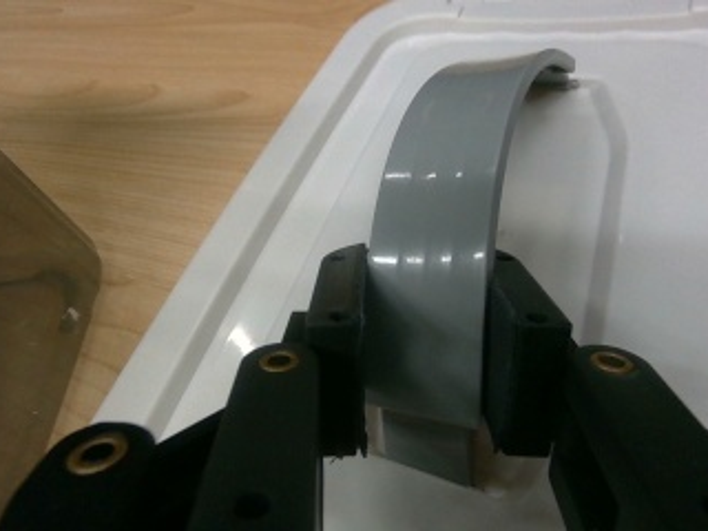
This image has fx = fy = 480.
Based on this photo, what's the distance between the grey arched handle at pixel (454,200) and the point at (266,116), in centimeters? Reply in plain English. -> The distance from the grey arched handle at pixel (454,200) to the point at (266,116) is 13.4cm.
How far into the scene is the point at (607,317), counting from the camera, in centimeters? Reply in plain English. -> From the lens, the point at (607,317) is about 12.7cm away.
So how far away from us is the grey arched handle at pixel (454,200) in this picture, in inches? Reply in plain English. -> The distance between the lens and the grey arched handle at pixel (454,200) is 3.6in.
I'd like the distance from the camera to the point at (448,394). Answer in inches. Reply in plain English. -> The point at (448,394) is at a depth of 3.5in.
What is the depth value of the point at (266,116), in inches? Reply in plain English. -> The distance from the camera to the point at (266,116) is 7.9in.
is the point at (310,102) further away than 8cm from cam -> Yes
